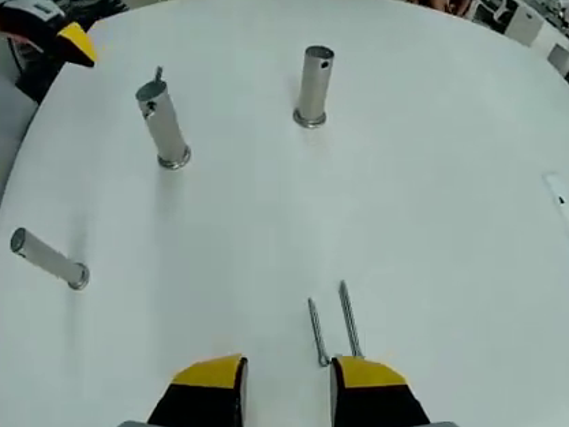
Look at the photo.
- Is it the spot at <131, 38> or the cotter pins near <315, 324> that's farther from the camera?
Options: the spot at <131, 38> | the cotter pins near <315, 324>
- the spot at <131, 38>
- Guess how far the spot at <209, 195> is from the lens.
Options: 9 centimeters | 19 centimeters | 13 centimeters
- 19 centimeters
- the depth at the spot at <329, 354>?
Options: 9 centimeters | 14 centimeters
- 14 centimeters
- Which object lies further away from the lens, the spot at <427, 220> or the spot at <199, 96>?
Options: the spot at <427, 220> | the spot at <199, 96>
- the spot at <199, 96>
